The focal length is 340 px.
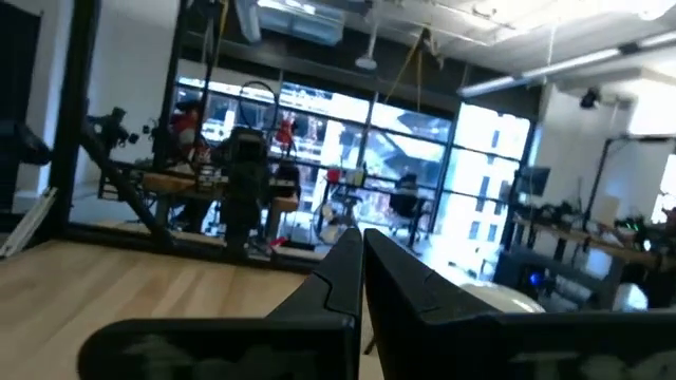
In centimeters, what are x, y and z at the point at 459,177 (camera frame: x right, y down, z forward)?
(182.7, -12.7, 502.9)

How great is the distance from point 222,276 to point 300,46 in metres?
4.38

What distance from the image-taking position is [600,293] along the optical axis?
267.9 centimetres

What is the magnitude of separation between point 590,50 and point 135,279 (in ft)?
16.16

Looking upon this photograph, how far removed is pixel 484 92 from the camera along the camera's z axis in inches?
193.89

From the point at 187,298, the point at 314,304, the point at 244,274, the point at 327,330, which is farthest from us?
the point at 244,274

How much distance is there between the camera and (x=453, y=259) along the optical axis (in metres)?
4.18

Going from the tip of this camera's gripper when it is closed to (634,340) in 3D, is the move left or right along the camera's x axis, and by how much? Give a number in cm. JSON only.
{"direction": "right", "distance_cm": 2.0}

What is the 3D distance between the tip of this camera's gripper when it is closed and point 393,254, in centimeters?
2.6

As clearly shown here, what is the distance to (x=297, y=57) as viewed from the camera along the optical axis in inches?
179.44

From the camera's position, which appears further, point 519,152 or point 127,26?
point 519,152

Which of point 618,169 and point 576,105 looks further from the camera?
point 576,105

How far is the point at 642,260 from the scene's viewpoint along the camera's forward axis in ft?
8.30

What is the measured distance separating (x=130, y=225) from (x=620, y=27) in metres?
4.59

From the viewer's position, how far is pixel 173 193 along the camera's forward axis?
5.454 feet

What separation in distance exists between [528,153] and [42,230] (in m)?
5.50

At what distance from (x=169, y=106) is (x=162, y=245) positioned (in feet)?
4.33

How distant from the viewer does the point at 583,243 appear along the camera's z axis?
2785 mm

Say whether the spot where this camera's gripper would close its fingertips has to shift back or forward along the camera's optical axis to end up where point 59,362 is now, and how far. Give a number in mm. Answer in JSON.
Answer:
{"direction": "forward", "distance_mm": 264}

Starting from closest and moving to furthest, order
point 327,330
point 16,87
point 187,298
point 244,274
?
1. point 327,330
2. point 187,298
3. point 244,274
4. point 16,87

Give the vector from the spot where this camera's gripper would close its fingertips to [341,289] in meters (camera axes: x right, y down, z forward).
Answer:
(-0.009, 0.002, -0.042)

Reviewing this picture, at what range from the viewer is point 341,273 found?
0.07 metres

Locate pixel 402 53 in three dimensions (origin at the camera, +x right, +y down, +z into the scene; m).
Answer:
(0.939, -1.855, 4.762)

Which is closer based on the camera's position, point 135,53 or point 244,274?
point 244,274

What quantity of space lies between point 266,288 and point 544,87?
558.9 cm

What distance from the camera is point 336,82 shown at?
15.352 feet

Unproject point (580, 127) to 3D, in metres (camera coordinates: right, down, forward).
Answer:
(3.514, -0.850, 4.868)
